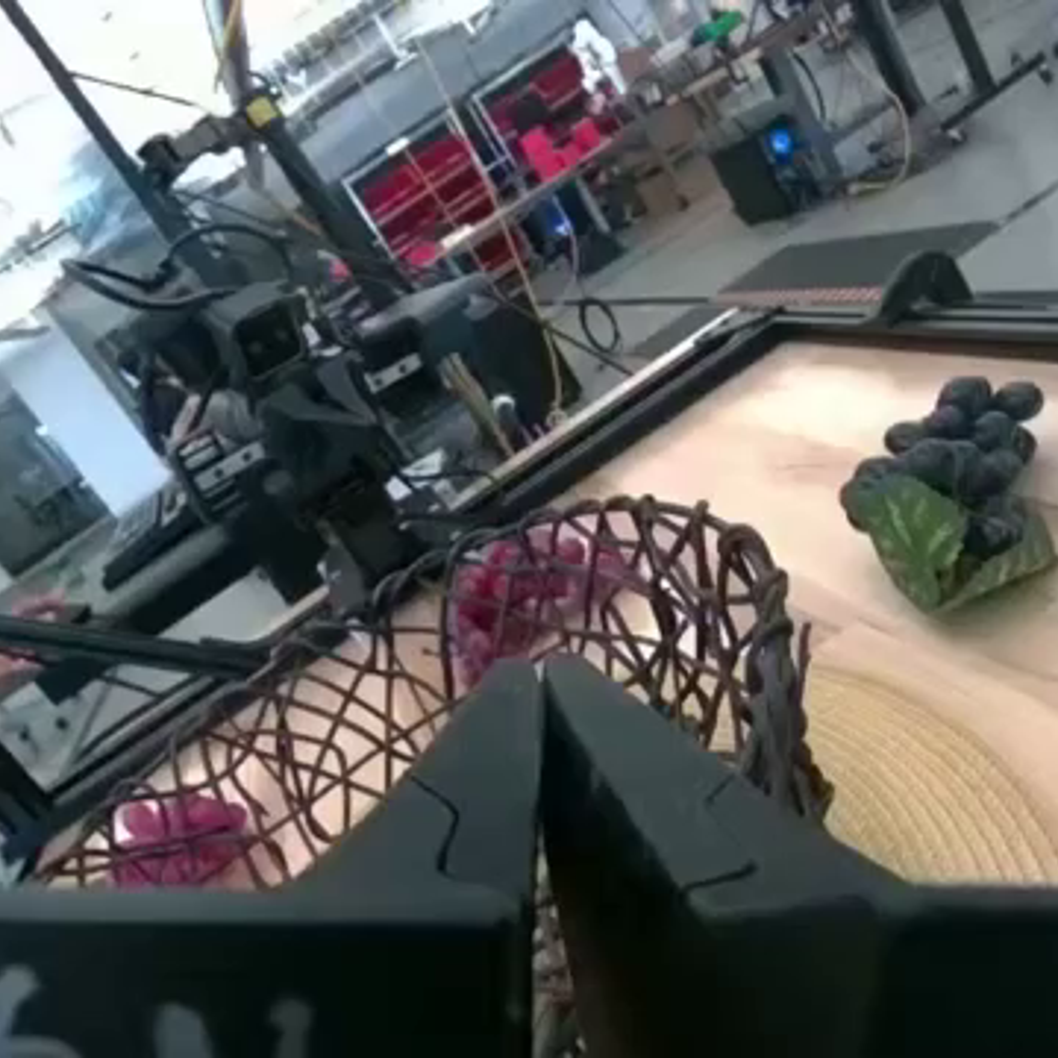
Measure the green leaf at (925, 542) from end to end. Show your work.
Real size ~ 4.4 cm
Opposite edges: (893, 477), (944, 579)
Apparent size = sqrt((944 - 893)**2 + (579 - 477)**2) = 114 px
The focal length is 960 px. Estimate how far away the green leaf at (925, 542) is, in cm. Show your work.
Depth = focal length * real size / apparent size = 960 * 4.4 / 114 = 37.1 cm
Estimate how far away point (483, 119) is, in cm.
421.6
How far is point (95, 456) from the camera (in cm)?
413.4
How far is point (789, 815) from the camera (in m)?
0.07
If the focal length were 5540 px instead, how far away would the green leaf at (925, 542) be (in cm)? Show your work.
Depth = focal length * real size / apparent size = 5540 * 4.4 / 114 = 213.8 cm
